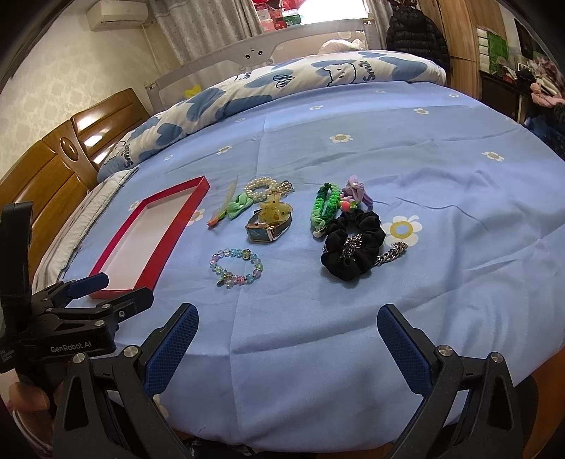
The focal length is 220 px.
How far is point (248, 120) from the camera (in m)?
0.729
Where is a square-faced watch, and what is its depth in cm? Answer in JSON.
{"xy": [260, 231], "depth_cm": 26.0}
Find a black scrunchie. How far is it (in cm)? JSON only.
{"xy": [346, 268], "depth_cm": 18.4}
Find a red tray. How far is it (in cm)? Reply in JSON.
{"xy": [134, 258], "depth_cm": 32.8}
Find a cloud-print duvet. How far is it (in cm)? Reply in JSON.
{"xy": [244, 91], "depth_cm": 79.2}
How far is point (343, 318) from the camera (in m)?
0.165
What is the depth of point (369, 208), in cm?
24.9
